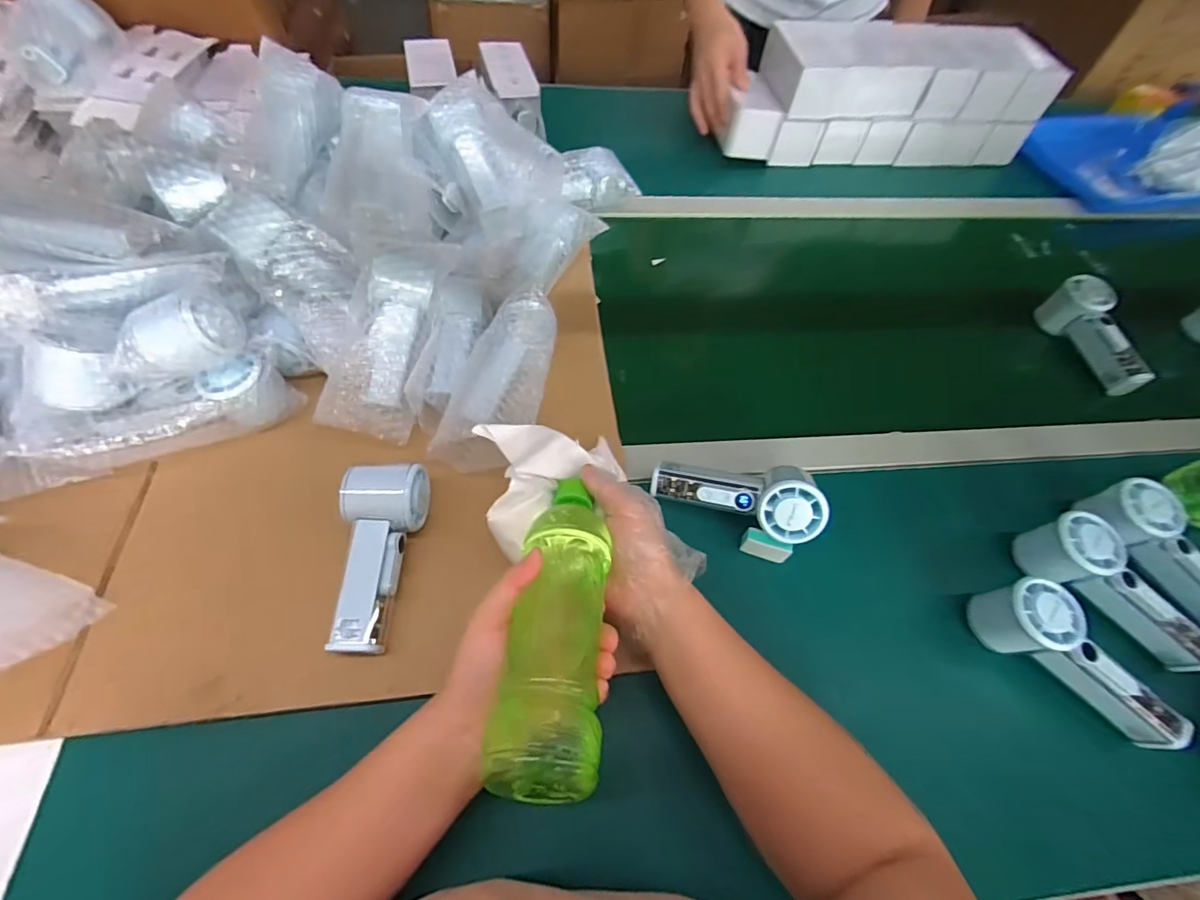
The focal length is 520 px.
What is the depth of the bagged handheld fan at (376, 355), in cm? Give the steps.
Endpoints: (408, 246), (361, 433)
True span ≈ 18.3 cm
Span in the image = √((408 − 361)² + (433 − 246)²) = 193 px
Depth = focal length × true span ÷ span in the image = 520 × 18.3 ÷ 193 = 49.3 cm
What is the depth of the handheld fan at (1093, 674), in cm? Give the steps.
Endpoints: (973, 595), (1193, 739)
True span ≈ 22.0 cm
Span in the image = √((1193 − 973)² + (739 − 595)²) = 263 px
Depth = focal length × true span ÷ span in the image = 520 × 22.0 ÷ 263 = 43.5 cm
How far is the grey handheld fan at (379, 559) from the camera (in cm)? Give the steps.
Endpoints: (387, 465), (370, 655)
True span ≈ 15.6 cm
Span in the image = √((387 − 370)² + (655 − 465)²) = 191 px
Depth = focal length × true span ÷ span in the image = 520 × 15.6 ÷ 191 = 42.5 cm
